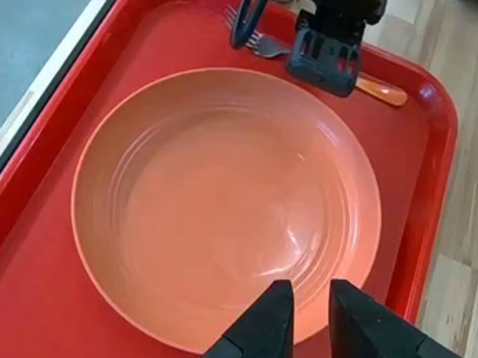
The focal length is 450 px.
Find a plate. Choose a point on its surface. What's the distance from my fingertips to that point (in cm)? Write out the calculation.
Where the fingertips would meet: at (316, 303), depth ≈ 11.0 cm
Plate: at (232, 207), depth ≈ 39.5 cm
Ahead = object depth - fingertip depth = 39.5 - 11.0 = 28.5 cm
Right of the fingertips ≈ -4.8 cm
Down from the fingertips ≈ -3.5 cm
Total distance = √(ahead² + right² + down²) = √(28.5² + (-4.8)² + (-3.5)²) = 29.1 cm
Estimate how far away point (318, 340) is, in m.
0.374
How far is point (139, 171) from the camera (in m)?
0.385
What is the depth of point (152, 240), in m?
0.371
